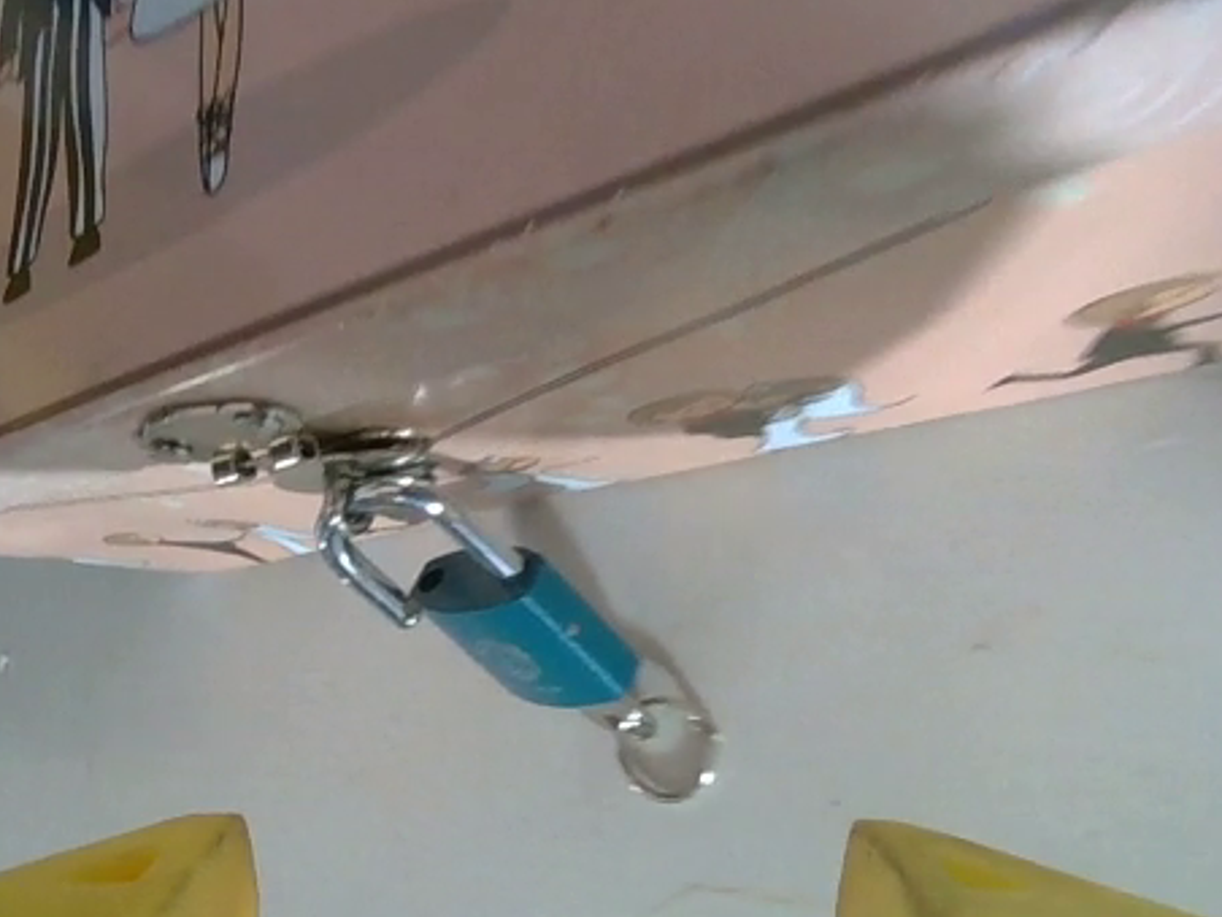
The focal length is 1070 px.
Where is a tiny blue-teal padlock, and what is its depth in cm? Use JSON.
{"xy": [528, 628], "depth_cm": 14.0}
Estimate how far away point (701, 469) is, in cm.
16.5
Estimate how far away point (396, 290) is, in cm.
8.7
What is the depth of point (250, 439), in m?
0.12
